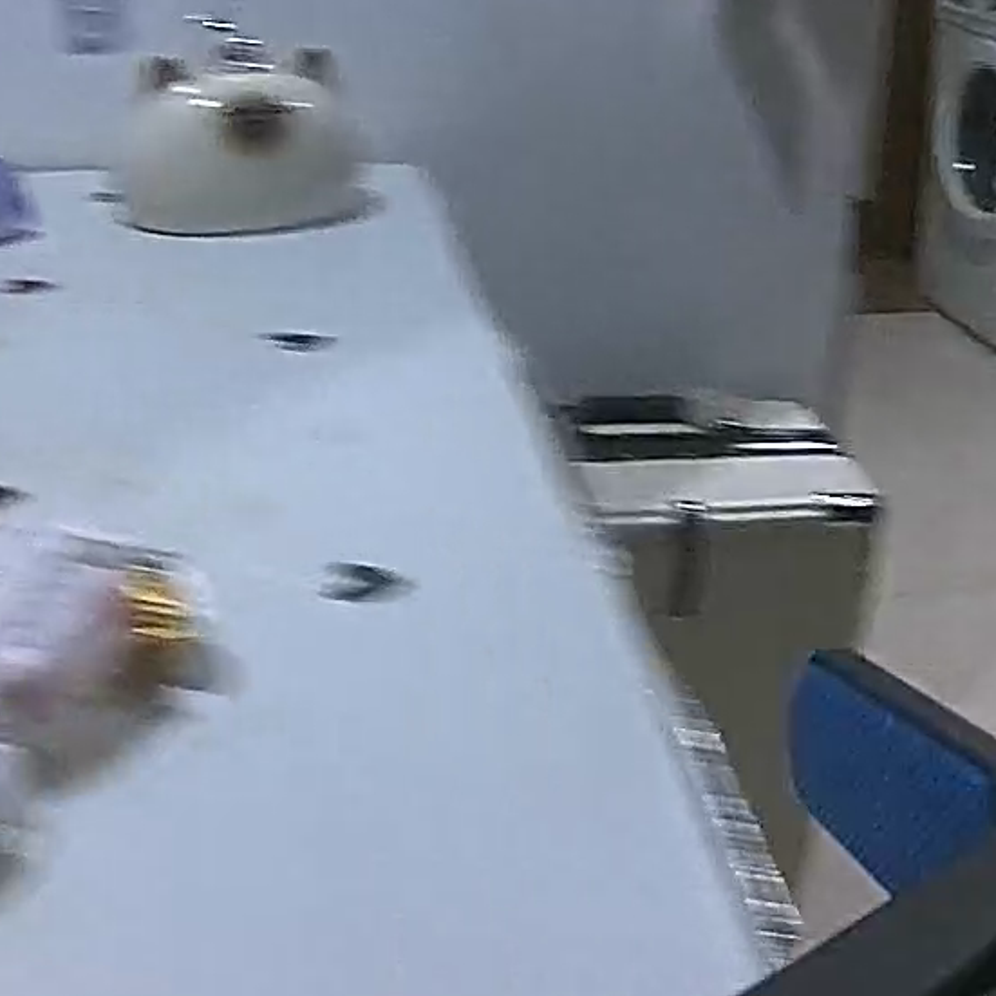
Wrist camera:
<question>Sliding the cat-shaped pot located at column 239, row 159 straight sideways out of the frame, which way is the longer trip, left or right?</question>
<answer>Right.</answer>
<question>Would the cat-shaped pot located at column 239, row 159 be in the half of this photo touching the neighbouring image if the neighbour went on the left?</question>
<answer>Yes.</answer>
